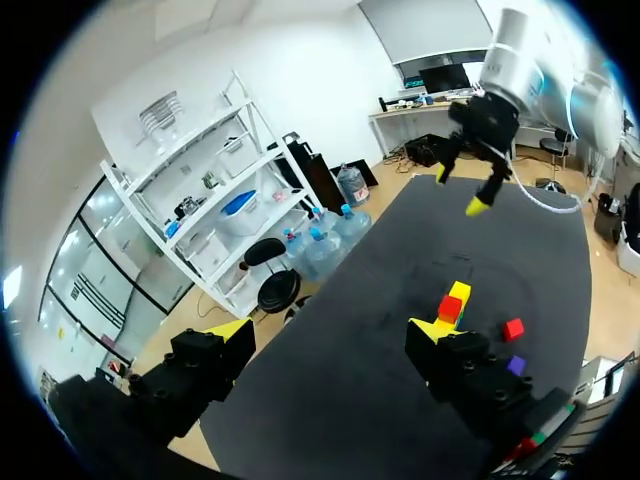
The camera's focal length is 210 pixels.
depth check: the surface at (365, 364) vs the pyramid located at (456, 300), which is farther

surface at (365, 364)

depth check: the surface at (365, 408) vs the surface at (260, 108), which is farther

surface at (260, 108)

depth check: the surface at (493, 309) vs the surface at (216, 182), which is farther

surface at (216, 182)

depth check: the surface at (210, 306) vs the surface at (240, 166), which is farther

surface at (210, 306)

